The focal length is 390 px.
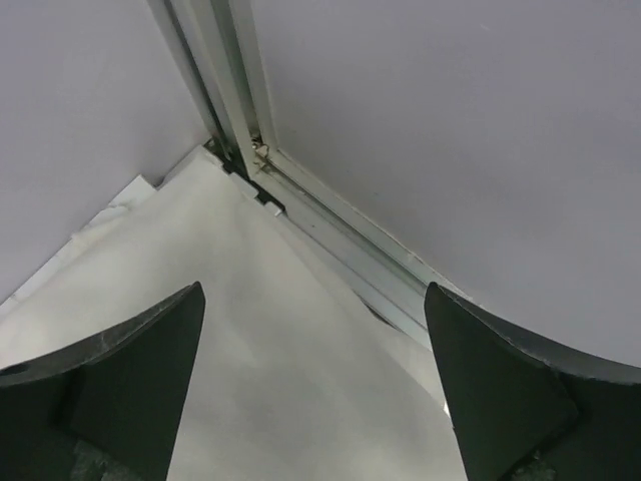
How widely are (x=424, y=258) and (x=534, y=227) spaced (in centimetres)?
8.4

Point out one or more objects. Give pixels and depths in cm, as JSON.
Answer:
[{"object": "silver metal frame post", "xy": [230, 89], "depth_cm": 19.4}]

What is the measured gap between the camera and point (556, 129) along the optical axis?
0.100 meters

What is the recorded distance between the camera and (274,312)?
0.648 ft

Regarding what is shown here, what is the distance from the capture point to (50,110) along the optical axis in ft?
0.490

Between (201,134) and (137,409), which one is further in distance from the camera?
(201,134)

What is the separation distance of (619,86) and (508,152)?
0.036m

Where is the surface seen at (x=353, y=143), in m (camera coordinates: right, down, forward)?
(0.015, -0.044, 0.176)

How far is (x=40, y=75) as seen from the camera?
0.138m

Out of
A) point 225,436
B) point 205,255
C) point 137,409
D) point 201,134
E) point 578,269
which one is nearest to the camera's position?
point 137,409

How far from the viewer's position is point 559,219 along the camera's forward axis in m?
0.124

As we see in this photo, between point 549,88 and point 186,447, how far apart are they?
195 mm

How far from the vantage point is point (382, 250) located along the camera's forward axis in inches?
8.39

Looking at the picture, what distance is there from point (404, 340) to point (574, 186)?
0.114 m

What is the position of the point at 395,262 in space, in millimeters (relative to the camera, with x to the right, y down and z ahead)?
(41, 11, 212)

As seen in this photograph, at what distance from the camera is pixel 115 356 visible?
0.279 ft

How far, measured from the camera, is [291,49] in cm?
15.4

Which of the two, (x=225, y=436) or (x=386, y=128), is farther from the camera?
(x=225, y=436)
